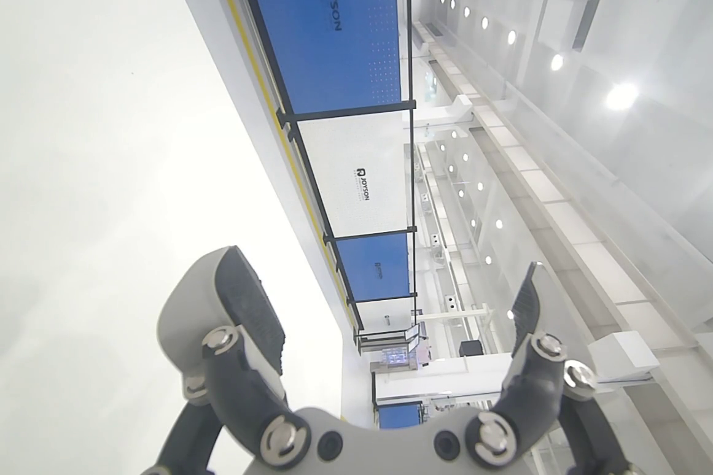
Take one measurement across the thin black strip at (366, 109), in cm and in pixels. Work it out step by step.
Actual size ≈ 99.9 cm
Endpoints: (285, 118), (416, 104)
Size in the image = √((416 - 285)² + (118 - 104)²) = 132 px
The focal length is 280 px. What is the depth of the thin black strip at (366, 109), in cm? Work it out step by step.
Depth = focal length · actual size / size in the image = 280 · 99.9 / 132 = 211.9 cm
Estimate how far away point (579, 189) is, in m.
4.263
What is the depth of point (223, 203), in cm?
35.6
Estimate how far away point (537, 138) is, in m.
4.983
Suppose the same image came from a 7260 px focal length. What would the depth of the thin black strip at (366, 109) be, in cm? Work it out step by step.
Depth = focal length · actual size / size in the image = 7260 · 99.9 / 132 = 5494.5 cm
